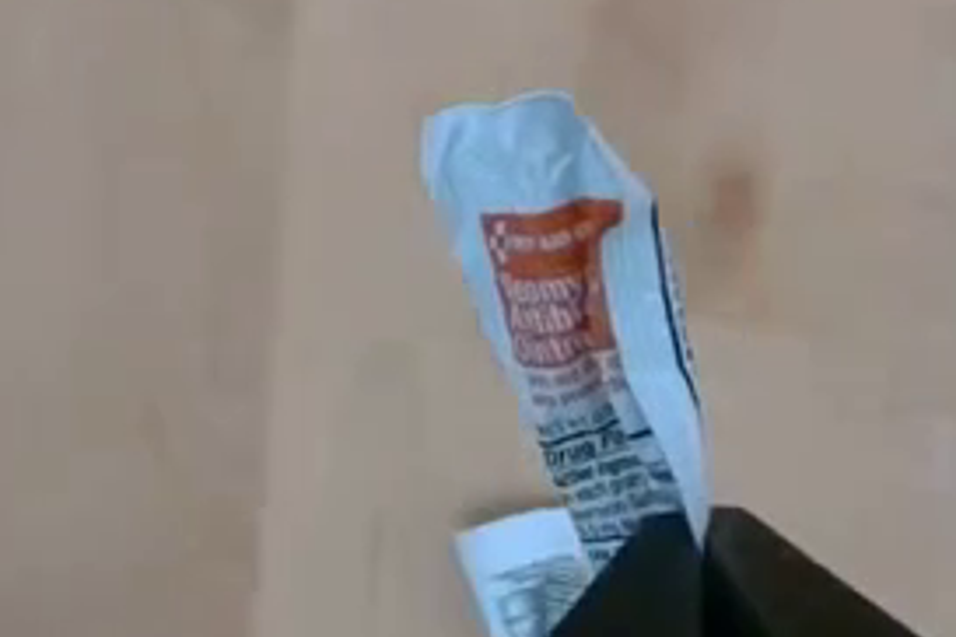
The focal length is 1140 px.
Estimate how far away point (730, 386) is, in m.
0.19
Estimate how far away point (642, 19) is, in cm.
17.2
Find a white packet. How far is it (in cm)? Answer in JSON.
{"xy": [541, 197], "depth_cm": 10.1}
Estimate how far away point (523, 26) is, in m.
0.17
